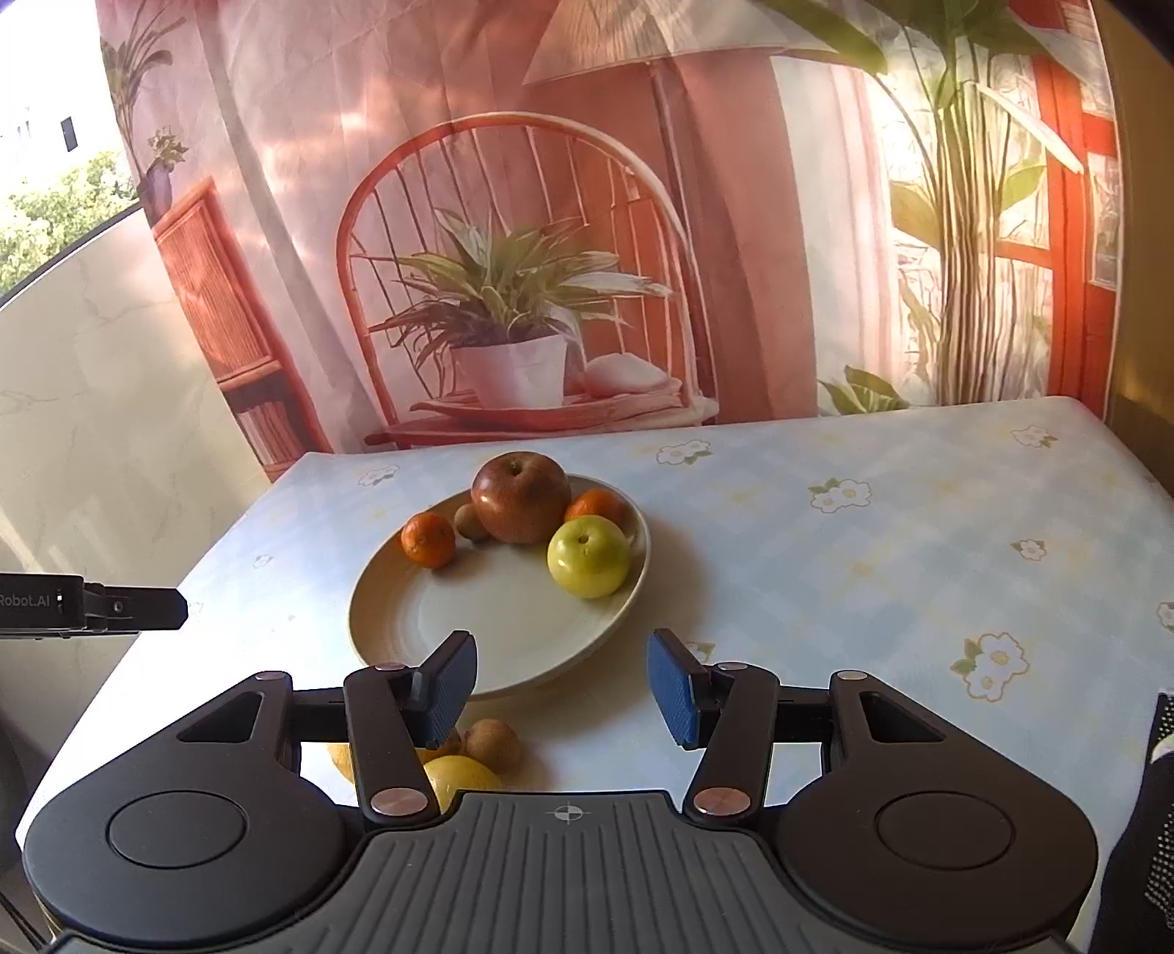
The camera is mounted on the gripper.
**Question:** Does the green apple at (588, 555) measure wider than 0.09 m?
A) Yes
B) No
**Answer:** B

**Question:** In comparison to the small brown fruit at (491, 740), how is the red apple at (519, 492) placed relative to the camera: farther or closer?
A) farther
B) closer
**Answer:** A

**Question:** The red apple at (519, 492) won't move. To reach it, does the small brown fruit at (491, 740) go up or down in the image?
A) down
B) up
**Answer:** B

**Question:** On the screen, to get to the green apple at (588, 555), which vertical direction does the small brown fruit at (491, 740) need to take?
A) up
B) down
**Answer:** A

